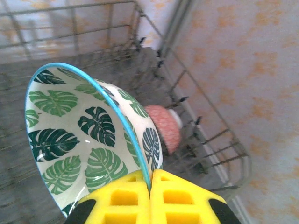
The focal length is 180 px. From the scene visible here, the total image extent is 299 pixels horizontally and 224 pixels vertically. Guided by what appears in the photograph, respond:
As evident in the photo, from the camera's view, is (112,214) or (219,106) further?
(219,106)

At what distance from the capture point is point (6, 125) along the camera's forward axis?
386 millimetres

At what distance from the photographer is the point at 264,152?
1.343 ft

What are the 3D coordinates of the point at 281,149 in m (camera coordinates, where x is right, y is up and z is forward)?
(0.269, -0.081, 0.373)

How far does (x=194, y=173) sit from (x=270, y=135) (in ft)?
0.62

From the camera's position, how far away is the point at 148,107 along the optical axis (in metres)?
0.36

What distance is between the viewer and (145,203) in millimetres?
61

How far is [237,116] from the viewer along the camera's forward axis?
0.45 meters

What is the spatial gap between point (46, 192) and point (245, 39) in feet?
1.67

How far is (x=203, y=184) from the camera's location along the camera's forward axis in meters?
0.44

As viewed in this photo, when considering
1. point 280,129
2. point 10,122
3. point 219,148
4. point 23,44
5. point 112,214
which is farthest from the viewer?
point 219,148

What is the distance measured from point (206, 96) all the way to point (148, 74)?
186 millimetres

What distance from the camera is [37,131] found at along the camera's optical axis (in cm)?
14.5

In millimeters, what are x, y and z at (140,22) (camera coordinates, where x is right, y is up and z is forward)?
(-31, 250, 515)

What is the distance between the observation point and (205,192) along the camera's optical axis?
68 millimetres

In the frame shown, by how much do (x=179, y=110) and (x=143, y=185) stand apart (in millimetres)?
462

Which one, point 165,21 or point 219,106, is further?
point 165,21
